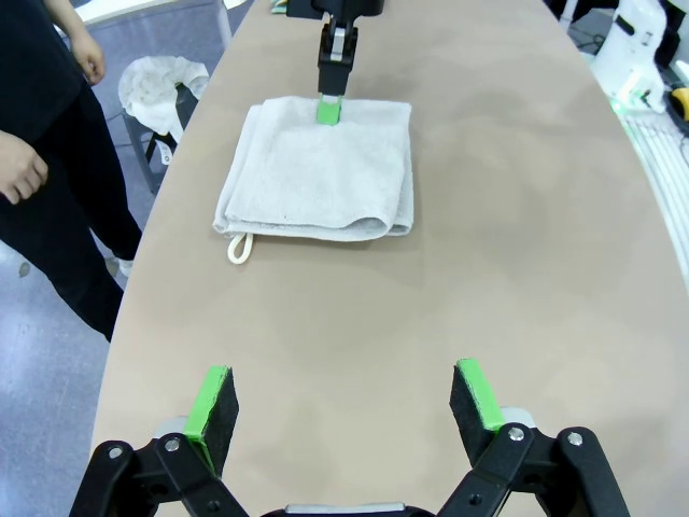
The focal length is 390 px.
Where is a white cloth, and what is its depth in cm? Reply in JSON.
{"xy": [305, 178], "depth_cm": 38.4}
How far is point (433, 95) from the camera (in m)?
0.456
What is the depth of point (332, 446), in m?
0.274
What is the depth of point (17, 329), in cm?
125.3
